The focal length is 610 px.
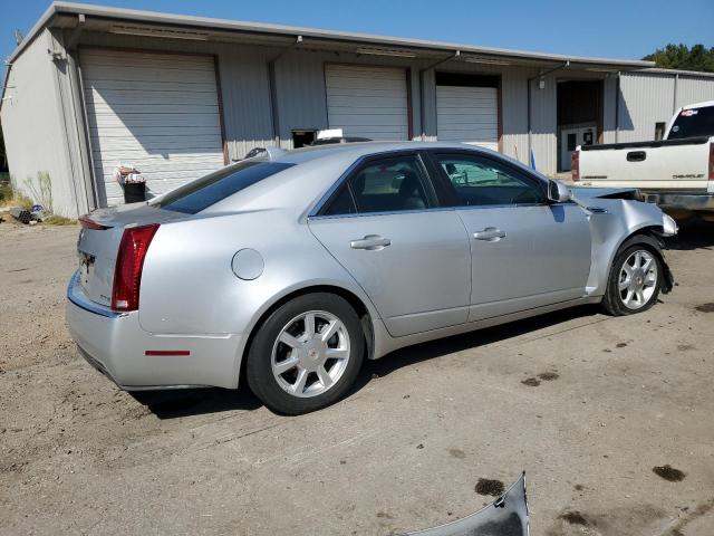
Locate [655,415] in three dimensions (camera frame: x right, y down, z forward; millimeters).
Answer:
(1678, 831, 3408)

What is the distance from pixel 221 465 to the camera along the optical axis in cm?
307

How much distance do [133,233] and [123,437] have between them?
3.81ft

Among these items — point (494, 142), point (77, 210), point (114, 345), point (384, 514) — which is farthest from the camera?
point (494, 142)

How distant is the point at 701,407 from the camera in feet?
11.5

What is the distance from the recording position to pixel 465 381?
399 cm

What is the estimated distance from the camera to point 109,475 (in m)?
3.03

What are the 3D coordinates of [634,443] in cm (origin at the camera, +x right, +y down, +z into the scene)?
(142, 90, 311)

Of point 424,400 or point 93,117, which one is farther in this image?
point 93,117

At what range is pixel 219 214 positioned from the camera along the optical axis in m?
3.39

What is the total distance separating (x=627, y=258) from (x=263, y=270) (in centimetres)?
331

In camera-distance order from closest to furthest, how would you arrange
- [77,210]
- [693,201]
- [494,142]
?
1. [693,201]
2. [77,210]
3. [494,142]

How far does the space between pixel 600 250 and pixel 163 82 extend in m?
13.2

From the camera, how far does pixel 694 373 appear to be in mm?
3994

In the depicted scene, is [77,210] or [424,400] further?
[77,210]

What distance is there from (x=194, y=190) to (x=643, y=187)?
21.3 ft

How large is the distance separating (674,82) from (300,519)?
29.8 metres

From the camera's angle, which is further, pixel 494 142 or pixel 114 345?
pixel 494 142

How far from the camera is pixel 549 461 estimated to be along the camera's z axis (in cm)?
296

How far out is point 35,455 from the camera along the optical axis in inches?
129

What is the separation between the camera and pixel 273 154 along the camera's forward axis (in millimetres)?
4250

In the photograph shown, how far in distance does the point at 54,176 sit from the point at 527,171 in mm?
15024

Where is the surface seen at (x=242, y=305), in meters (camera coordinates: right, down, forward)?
(-0.62, 0.20, 3.26)
